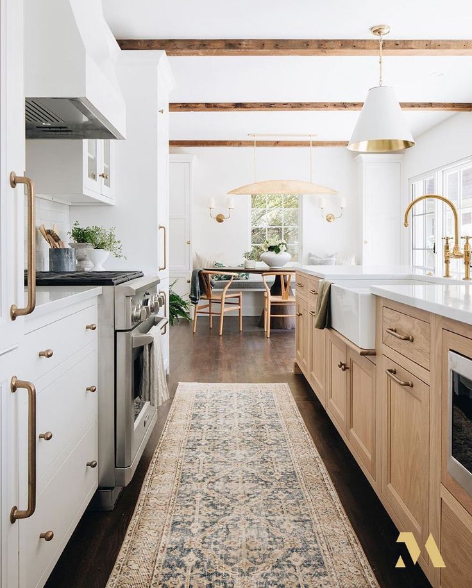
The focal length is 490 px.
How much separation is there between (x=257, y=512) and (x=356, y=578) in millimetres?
491

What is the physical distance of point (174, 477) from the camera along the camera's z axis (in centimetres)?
216

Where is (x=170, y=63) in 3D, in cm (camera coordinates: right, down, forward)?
(-58, -204, 433)

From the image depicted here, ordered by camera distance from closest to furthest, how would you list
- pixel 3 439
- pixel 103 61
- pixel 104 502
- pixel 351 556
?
pixel 3 439, pixel 351 556, pixel 104 502, pixel 103 61

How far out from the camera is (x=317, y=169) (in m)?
7.88

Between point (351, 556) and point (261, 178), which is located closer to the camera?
point (351, 556)

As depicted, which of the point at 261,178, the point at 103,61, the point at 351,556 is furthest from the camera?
the point at 261,178

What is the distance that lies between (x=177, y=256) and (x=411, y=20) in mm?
4693

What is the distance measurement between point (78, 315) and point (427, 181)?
20.7 feet

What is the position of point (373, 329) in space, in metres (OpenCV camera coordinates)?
(0.53, 0.14, 1.88)

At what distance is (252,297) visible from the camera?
7.66m

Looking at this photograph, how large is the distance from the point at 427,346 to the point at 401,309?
0.25m

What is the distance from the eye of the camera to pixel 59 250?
2.57 metres

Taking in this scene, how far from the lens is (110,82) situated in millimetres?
2293

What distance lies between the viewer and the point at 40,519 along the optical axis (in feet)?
4.17

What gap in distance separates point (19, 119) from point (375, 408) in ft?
4.95

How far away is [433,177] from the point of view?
21.6 feet

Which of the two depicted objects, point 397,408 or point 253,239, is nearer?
point 397,408

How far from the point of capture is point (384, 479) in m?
1.74

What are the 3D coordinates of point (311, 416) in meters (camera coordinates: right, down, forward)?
(0.46, 0.75, 2.99)

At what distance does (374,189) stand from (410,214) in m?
0.67

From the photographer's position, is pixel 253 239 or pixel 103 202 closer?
pixel 103 202

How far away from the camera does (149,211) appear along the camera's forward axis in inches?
137
